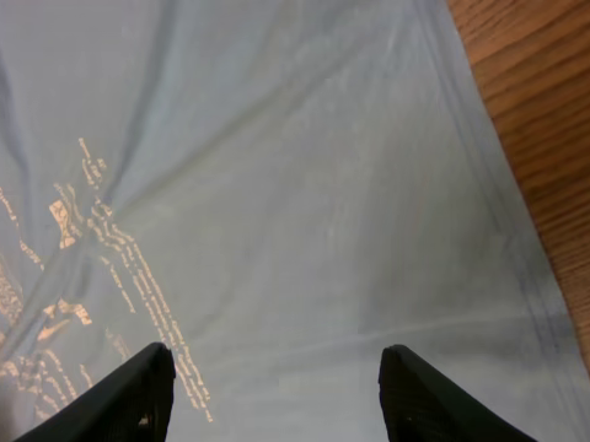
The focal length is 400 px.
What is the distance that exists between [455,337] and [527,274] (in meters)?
0.05

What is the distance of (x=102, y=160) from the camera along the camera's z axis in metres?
0.29

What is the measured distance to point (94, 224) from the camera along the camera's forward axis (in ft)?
1.01

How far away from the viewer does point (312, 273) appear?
0.25 meters

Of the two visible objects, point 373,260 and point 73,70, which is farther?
point 73,70

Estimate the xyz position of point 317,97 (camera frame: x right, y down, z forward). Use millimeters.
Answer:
(12, -68, 220)

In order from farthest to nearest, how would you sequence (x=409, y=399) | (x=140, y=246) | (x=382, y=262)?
(x=140, y=246), (x=382, y=262), (x=409, y=399)

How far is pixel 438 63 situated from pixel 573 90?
5.9 centimetres

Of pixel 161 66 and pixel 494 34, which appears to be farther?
pixel 161 66

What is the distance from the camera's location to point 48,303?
35.5 centimetres

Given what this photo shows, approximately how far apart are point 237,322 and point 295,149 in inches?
5.16

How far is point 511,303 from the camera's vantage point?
8.46 inches

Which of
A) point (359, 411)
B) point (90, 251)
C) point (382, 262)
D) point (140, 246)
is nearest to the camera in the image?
point (382, 262)

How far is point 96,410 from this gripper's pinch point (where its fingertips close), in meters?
0.04

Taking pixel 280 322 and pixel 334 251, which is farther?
pixel 280 322

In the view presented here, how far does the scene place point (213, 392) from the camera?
1.018 ft

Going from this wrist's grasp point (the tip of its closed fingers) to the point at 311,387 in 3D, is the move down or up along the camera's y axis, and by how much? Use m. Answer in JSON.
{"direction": "down", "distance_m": 0.080}

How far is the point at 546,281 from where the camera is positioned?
206 mm

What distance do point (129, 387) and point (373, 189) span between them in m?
0.18

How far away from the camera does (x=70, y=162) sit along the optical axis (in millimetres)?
298

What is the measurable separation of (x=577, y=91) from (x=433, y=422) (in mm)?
177

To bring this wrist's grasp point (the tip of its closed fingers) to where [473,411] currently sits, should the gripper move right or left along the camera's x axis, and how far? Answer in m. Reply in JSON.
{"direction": "right", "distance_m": 0.033}

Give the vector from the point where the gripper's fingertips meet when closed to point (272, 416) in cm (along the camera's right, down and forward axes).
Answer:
(-1.2, 11.2, 20.1)

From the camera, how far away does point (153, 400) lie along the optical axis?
0.264 ft

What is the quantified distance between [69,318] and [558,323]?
1.211ft

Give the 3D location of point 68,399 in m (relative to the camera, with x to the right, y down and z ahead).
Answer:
(-0.227, 0.179, 0.385)

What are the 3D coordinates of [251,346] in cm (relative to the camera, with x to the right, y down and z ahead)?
(-3.2, 9.0, 28.5)
